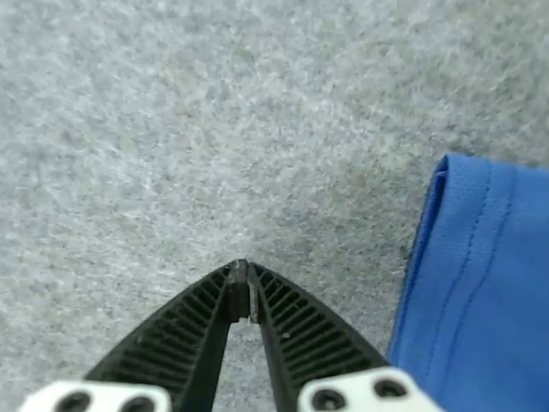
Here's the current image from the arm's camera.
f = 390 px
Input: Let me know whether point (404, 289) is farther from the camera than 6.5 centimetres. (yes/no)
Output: yes
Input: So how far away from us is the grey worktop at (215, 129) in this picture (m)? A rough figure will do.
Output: approx. 0.12 metres
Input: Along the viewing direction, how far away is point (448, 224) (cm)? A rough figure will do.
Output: approx. 11 centimetres
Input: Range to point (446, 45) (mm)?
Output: approx. 114 millimetres
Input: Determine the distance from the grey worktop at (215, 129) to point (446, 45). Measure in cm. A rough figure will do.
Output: approx. 7 centimetres
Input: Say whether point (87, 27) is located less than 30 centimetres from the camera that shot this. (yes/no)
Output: yes
